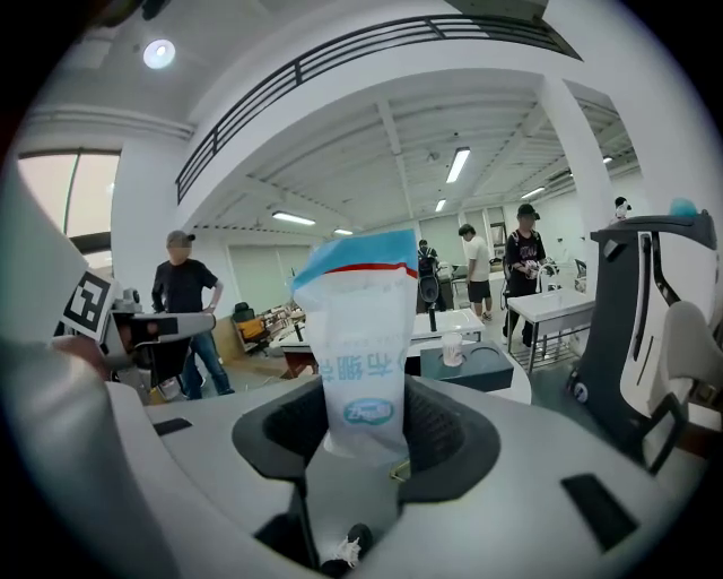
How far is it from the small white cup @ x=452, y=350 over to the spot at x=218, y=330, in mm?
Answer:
4363 millimetres
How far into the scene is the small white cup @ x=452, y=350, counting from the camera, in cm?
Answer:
43.9 centimetres
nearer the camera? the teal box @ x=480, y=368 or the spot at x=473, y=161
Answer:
the teal box @ x=480, y=368
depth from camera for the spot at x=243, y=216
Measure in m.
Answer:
3.336 metres
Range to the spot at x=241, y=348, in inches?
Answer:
137.4 inches
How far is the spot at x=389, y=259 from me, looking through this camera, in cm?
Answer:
10.0 centimetres
